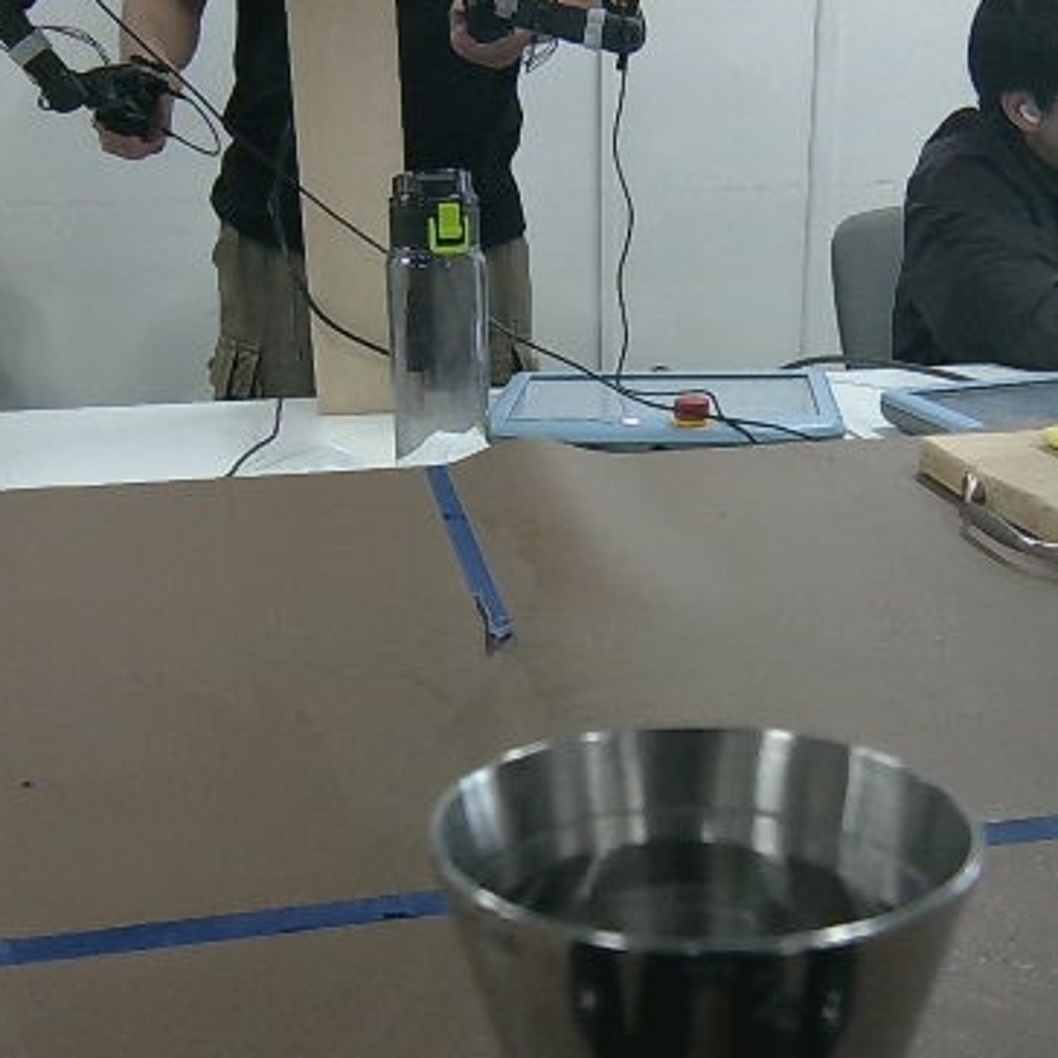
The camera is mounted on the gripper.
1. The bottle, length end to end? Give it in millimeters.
175 mm
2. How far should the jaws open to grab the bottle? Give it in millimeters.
66 mm
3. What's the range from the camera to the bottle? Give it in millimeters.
899 mm
